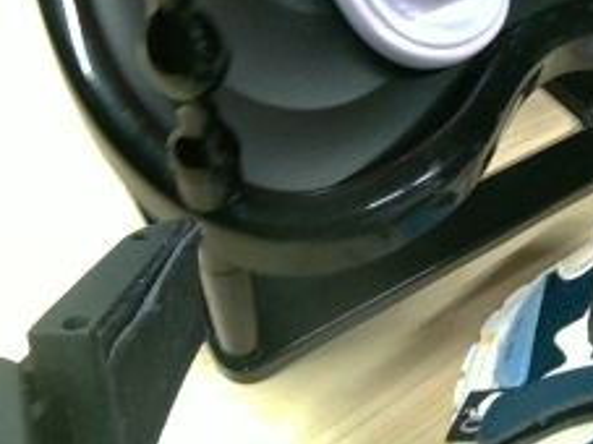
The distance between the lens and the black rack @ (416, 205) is 5.7 inches.
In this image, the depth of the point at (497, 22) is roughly 6.4 inches.
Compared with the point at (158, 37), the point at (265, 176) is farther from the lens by 1.8 inches.
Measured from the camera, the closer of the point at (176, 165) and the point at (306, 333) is the point at (176, 165).
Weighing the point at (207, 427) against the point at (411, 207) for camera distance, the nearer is the point at (411, 207).
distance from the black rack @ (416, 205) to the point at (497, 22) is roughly 2.5 inches
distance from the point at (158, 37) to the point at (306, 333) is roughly 5.7 inches
